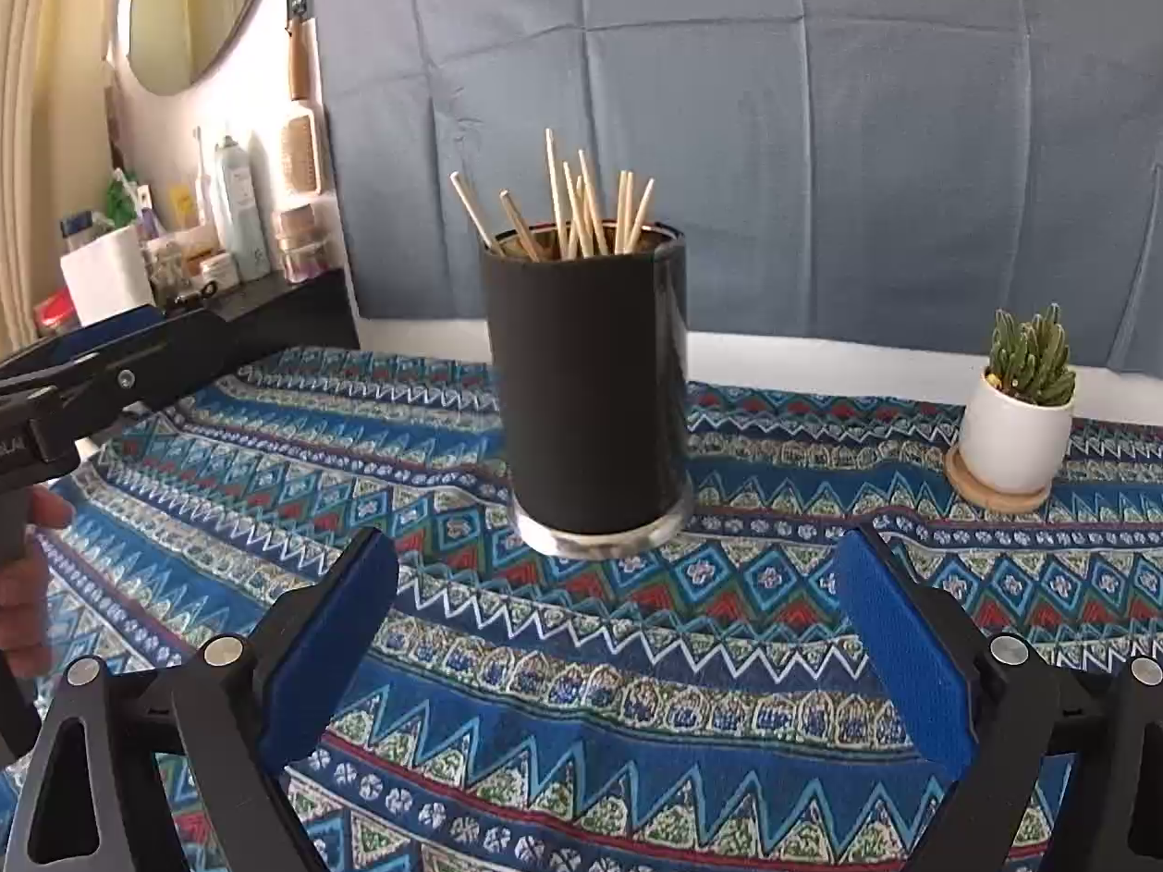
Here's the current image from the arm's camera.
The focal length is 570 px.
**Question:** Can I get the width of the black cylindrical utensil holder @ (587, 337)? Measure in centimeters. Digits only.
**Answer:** 9.8

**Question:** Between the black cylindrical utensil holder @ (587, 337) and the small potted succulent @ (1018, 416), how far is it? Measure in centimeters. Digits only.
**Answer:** 25.9

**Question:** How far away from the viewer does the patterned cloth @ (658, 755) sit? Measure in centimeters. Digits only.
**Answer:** 19.4

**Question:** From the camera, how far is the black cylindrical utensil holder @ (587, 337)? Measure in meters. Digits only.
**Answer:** 0.262

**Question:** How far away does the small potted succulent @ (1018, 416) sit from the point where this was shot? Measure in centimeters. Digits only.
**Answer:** 27.6

